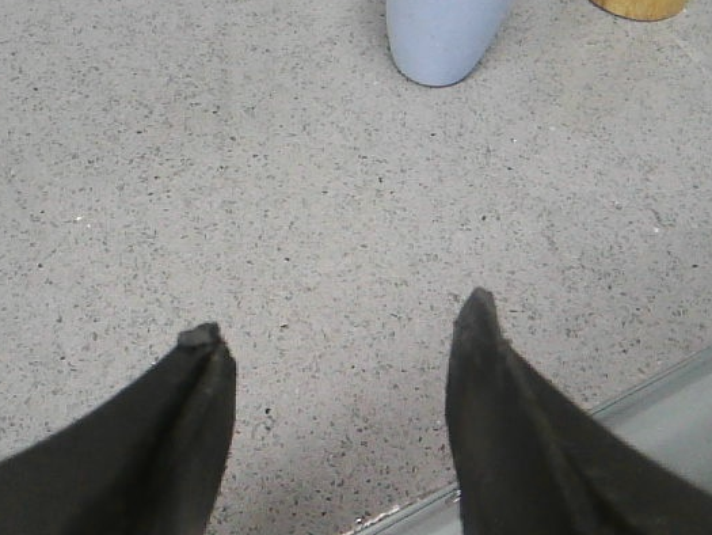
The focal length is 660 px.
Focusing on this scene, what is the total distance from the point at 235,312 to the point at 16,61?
219 mm

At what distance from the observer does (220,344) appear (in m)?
0.110

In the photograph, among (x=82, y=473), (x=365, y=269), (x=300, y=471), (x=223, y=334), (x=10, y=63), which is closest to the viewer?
(x=82, y=473)

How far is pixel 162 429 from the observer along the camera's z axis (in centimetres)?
8.3

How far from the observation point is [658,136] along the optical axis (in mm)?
403

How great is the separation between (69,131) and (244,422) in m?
0.200

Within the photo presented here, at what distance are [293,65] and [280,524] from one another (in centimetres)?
26.5

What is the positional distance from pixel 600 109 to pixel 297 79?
0.621 ft

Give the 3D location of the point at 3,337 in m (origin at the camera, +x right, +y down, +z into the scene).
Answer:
(-0.169, 0.033, 0.324)

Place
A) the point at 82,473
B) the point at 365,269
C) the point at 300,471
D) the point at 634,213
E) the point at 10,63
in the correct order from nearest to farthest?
1. the point at 82,473
2. the point at 300,471
3. the point at 365,269
4. the point at 634,213
5. the point at 10,63

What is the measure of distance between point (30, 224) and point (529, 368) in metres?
0.323

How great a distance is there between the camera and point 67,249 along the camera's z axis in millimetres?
347

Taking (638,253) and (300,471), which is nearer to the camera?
(300,471)

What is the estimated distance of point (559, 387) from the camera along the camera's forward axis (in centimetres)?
32.8

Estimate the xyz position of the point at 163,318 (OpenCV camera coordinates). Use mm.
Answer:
(-95, 25, 332)

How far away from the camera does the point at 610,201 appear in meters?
0.379

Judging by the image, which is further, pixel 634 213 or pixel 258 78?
pixel 258 78

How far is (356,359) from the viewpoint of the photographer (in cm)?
32.9

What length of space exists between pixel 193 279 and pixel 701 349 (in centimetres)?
26.0

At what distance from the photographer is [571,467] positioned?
0.077 metres

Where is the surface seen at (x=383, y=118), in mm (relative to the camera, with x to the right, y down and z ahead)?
(16, -90, 398)

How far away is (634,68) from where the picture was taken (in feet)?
1.405

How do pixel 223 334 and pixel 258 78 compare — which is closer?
pixel 223 334
